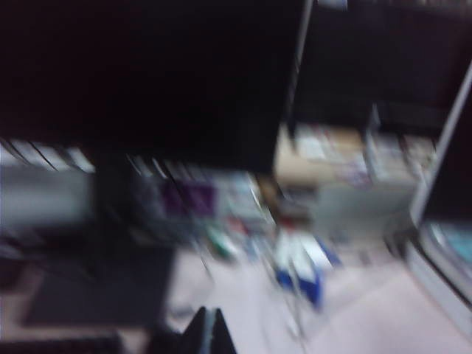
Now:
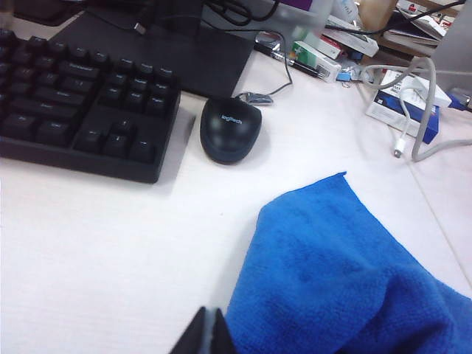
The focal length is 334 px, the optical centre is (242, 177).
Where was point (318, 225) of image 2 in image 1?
out of view
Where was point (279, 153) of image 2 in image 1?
out of view
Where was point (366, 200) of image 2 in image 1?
out of view
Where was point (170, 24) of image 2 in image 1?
[111, 260]
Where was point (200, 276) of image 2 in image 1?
out of view
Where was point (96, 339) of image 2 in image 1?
out of view
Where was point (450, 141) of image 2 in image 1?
[336, 300]
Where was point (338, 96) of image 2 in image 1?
[249, 282]
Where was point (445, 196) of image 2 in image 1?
out of view
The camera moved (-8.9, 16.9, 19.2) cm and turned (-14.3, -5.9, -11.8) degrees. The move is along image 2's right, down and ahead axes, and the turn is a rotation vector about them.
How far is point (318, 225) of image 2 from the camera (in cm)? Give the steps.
Same point in image 1: out of view, so can't triangulate
Depth ≈ 26.5 cm
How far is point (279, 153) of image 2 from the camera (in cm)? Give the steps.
Same point in image 1: out of view, so can't triangulate
Depth ≈ 36.5 cm
